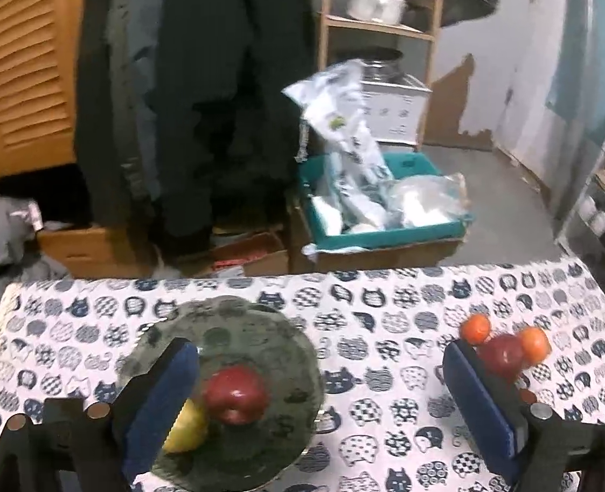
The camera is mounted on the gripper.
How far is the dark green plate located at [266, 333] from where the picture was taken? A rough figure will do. That's 41 cm.
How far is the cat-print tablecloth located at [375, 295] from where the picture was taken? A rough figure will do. That's 47 cm.
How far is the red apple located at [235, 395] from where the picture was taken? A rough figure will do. That's 31 cm.
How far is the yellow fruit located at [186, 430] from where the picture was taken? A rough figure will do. That's 29 cm.
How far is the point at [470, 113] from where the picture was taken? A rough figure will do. That's 163 cm.
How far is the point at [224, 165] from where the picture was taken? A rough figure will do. That's 68 cm.
